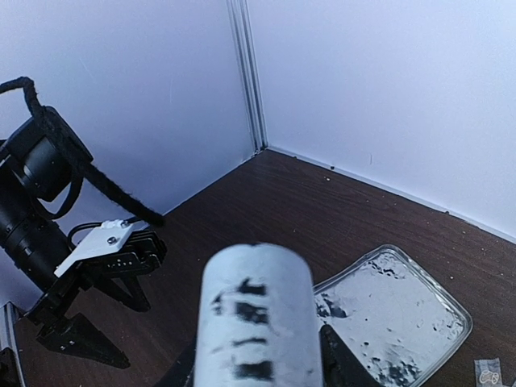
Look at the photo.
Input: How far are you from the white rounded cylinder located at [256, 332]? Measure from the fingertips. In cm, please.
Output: About 3.5 cm straight-line.
